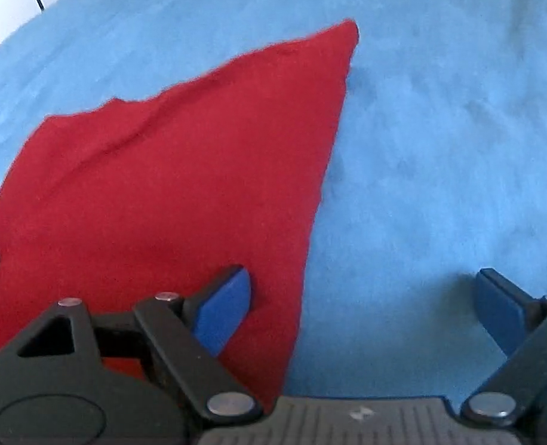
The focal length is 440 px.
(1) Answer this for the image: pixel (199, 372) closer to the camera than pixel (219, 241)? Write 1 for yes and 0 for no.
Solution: 1
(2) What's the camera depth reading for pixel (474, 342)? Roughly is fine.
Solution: 14 centimetres
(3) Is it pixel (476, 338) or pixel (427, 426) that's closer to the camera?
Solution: pixel (427, 426)
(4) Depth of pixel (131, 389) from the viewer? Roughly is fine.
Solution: 7 centimetres
